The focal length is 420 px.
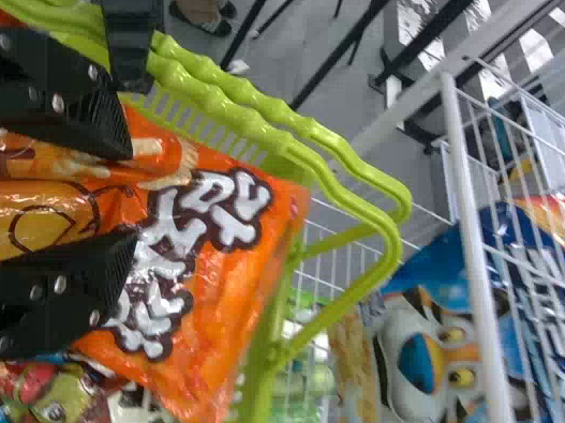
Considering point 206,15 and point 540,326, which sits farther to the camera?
point 206,15

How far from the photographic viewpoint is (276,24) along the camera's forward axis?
6.235 ft

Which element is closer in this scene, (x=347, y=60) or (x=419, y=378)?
(x=419, y=378)

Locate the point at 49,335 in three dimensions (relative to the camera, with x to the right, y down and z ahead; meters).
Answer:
(-0.070, 0.037, 0.127)

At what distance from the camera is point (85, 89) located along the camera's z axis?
137mm

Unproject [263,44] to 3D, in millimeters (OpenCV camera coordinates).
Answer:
(-84, -724, 1787)

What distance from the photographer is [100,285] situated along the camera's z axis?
5.81 inches

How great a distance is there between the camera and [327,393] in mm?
724

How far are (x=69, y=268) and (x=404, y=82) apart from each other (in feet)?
7.937

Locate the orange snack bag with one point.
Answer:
(224,259)

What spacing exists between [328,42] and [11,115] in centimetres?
210.3

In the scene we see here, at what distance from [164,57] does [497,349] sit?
0.748 feet

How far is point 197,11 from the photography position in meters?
1.646

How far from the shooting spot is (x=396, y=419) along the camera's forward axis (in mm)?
405

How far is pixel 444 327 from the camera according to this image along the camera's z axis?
41.3 cm

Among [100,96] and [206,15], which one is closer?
[100,96]

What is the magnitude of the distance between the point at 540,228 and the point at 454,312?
0.113 metres

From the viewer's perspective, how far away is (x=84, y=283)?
0.463 feet
